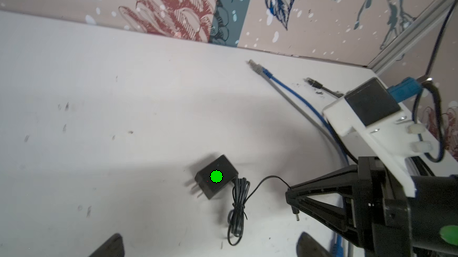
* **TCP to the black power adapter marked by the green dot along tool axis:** 129 mm
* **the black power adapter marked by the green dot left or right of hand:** Right
